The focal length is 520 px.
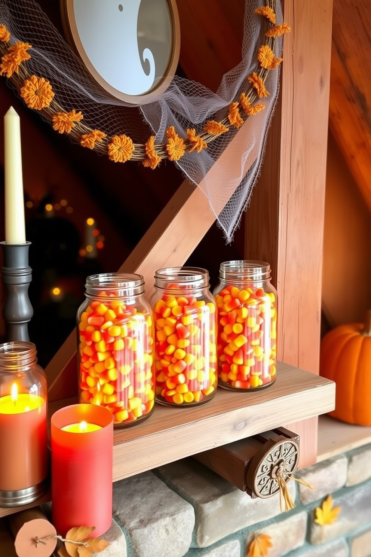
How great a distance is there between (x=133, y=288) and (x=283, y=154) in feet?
1.39

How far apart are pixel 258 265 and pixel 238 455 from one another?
34 cm

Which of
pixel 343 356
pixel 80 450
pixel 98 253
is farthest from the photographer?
pixel 98 253

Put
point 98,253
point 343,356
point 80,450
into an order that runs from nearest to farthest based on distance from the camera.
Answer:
1. point 80,450
2. point 343,356
3. point 98,253

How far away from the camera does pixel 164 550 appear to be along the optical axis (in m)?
0.84

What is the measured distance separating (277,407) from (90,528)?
36 cm

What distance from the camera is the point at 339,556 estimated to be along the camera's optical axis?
3.85 feet

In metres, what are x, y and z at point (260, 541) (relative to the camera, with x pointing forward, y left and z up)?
(1.01, -0.15, -0.51)

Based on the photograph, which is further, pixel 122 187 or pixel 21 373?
pixel 122 187

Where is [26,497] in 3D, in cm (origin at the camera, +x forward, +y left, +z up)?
(68, 21, -29)

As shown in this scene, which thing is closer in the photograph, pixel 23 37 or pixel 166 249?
pixel 23 37

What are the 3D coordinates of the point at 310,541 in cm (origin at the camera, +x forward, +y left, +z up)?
(111, -27, -56)

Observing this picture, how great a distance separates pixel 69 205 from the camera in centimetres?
156

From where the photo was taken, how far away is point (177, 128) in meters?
0.85

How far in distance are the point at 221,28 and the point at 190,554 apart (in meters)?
1.03

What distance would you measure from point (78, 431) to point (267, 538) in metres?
0.53

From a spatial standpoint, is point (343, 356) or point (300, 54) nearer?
point (300, 54)

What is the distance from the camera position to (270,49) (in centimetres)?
88

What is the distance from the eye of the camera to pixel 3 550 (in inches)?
27.5

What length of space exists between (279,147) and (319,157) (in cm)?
12

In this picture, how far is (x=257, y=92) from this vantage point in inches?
35.2

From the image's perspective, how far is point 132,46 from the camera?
0.88 metres

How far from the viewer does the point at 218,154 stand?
0.91 meters
